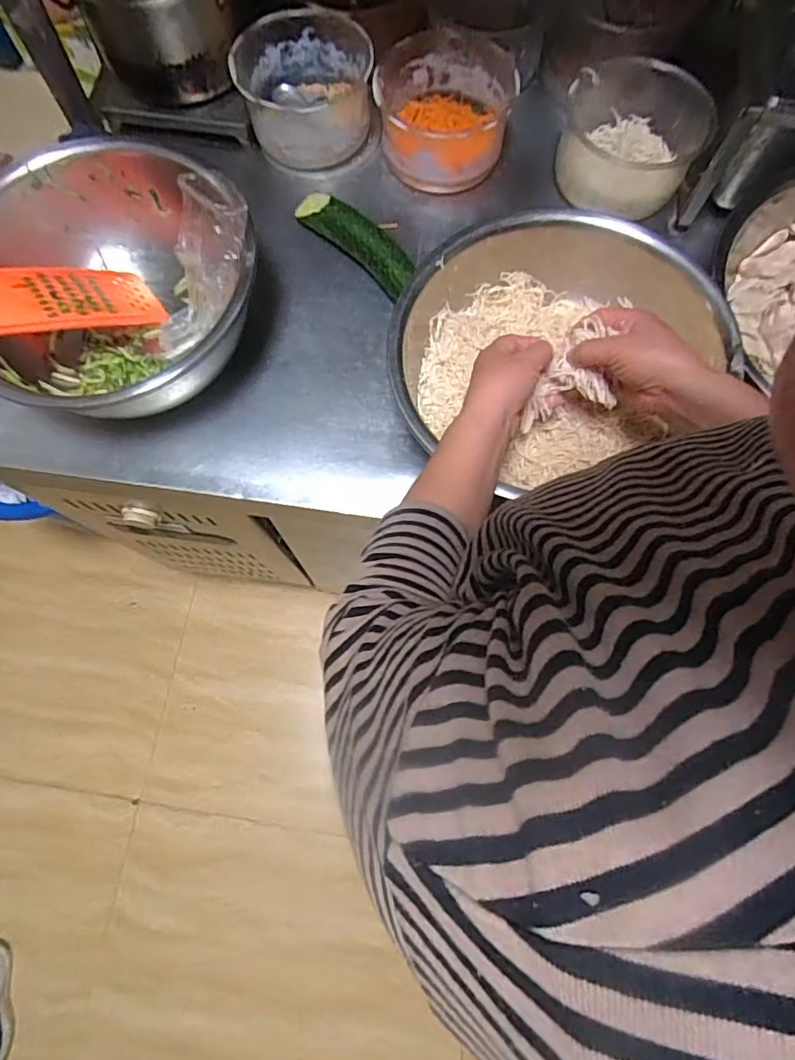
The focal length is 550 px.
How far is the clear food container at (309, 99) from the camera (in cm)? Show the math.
Edges: (304, 7), (304, 172)
Actual size ≈ 21.7 cm
Size in the image = 172 - 7 = 165 px
Distance = focal length × actual size / size in the image = 550 × 21.7 / 165 = 72.3 cm
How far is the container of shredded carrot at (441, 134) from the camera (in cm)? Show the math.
Edges: (445, 26), (445, 195)
Actual size ≈ 22.3 cm
Size in the image = 195 - 26 = 169 px
Distance = focal length × actual size / size in the image = 550 × 22.3 / 169 = 72.6 cm
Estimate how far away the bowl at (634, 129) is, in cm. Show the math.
Edges: (634, 56), (634, 221)
Actual size ≈ 21.1 cm
Size in the image = 221 - 56 = 165 px
Distance = focal length × actual size / size in the image = 550 × 21.1 / 165 = 70.3 cm
